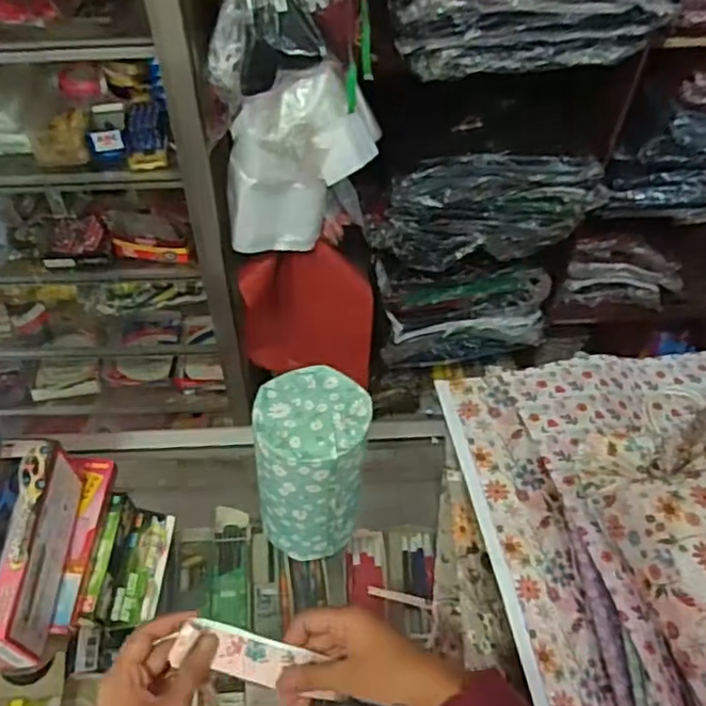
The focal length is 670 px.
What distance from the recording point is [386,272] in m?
1.495

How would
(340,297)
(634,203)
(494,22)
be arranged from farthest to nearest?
1. (340,297)
2. (634,203)
3. (494,22)

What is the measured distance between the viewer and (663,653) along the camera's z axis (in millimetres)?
634

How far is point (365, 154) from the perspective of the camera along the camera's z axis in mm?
1083

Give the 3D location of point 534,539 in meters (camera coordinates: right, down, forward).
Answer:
(0.188, 0.199, 0.708)

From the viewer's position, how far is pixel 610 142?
123.0 cm

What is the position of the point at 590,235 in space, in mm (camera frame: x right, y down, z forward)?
(460, -224, 1393)

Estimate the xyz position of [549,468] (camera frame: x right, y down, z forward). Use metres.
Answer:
(0.215, 0.132, 0.758)

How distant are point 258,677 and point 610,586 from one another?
0.393 metres

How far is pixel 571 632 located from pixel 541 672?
2.61 inches

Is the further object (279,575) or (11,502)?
(279,575)

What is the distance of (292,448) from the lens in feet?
1.894

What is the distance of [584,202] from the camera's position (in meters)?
1.279

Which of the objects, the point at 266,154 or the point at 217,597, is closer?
the point at 217,597

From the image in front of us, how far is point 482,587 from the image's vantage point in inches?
26.46

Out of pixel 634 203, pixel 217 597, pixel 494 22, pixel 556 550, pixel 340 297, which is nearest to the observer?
pixel 556 550

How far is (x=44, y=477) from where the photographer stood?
603mm

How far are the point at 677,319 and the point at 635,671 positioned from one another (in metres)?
1.368

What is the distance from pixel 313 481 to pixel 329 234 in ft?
2.558

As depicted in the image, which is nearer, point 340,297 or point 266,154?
point 266,154

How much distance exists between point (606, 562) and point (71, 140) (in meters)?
1.004

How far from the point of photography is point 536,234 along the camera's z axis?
1.314 meters

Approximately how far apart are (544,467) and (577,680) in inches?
8.83
